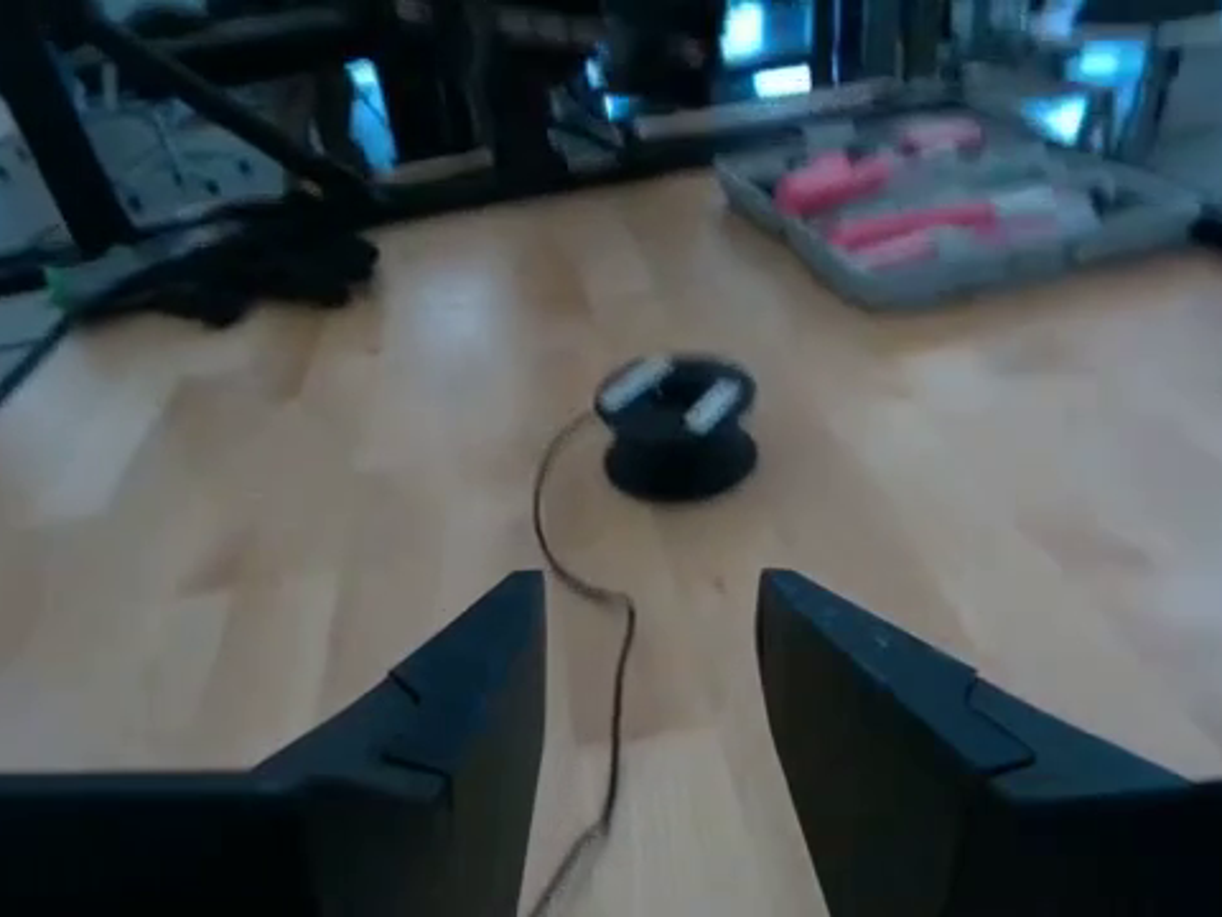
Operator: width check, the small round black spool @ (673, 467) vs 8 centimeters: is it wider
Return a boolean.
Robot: false
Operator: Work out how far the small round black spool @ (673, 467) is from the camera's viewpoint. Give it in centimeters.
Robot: 35.4 centimeters or so.
